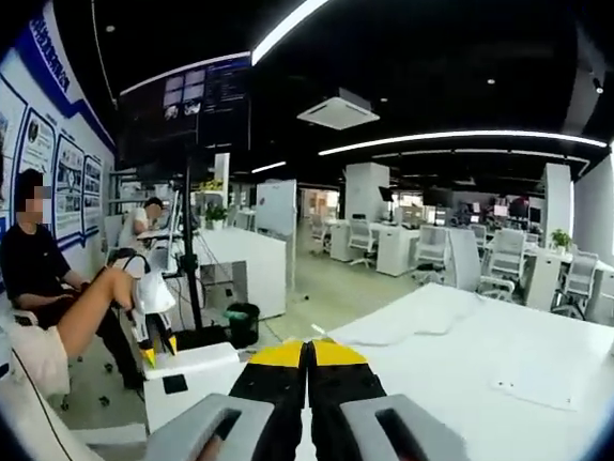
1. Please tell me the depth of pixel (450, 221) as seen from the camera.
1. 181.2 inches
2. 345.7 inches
1. 181.2 inches
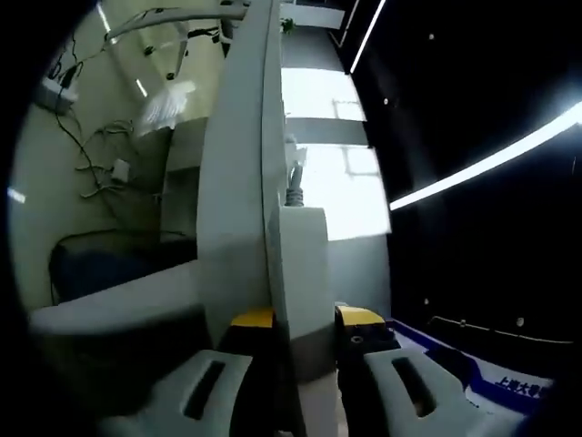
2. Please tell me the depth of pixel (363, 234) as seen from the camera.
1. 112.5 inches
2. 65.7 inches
1. 112.5 inches
